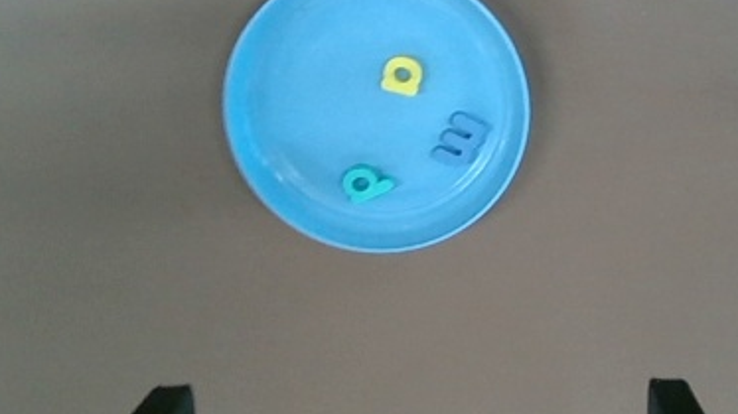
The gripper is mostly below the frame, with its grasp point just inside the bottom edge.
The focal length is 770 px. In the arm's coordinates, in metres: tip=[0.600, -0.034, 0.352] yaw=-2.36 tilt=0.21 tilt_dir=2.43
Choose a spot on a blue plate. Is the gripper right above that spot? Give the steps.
Blue plate: pixel (300, 50)
Going straight down, the gripper lands at: (447, 43)
Error right in the image ≈ -0.097 m
Error up in the image ≈ -0.001 m
Image right, in the arm's axes = (cos(yaw), sin(yaw)) = (cos(-2.36), sin(-2.36)) = (-0.710, -0.704)
Image up, in the arm's axes = (-sin(yaw), cos(yaw)) = (0.704, -0.710)
Move = error right × image right + error up × image up = -0.097 × (-0.710, -0.704) + (-0.001) × (0.704, -0.710) = (0.068, 0.069) m
New position = tip + move = (0.600, -0.034) + (0.068, 0.069) = (0.668, 0.035) m
Distance to move = √(0.068² + 0.069²) = 0.097 m
Lined up (within 0.02 m)? 0.097 ≥ 0.02, so no
